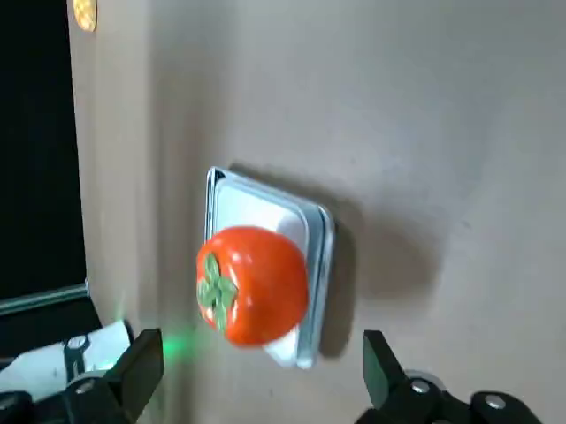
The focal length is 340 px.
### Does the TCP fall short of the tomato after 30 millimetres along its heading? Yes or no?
yes

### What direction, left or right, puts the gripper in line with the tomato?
left

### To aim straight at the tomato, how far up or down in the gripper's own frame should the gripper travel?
up by 8 millimetres

